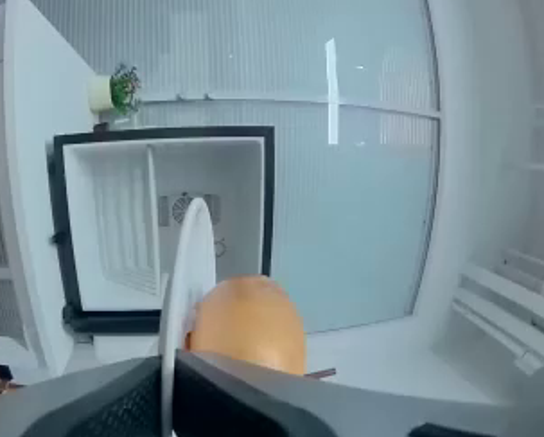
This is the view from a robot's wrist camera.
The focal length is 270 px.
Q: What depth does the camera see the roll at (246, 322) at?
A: 12.7 centimetres, roughly.
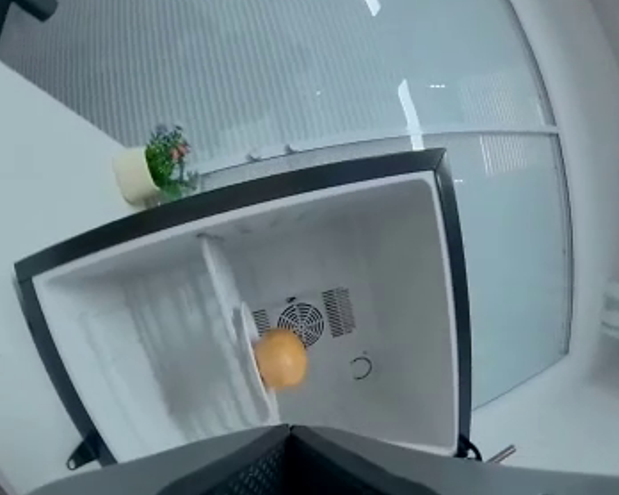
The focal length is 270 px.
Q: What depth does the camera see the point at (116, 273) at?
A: 29.1 centimetres, roughly.
